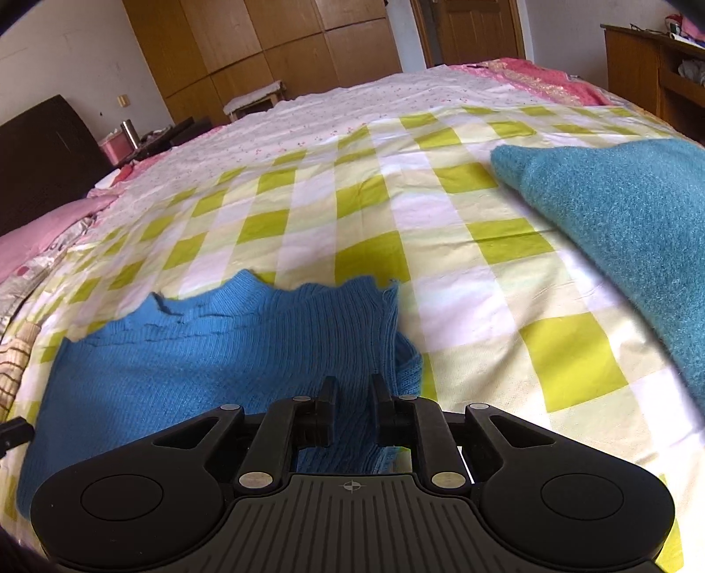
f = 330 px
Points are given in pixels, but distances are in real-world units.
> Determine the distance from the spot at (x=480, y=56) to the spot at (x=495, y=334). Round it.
I'd say 113 inches.
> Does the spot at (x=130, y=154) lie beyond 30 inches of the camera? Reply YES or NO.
YES
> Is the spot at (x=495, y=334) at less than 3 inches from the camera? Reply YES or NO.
NO
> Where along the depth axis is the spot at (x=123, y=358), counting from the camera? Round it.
It's roughly 10 inches from the lens.
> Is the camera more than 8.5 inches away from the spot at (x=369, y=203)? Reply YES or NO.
YES
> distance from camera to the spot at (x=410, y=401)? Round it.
Around 4 inches.
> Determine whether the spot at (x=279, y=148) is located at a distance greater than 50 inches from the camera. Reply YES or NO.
NO
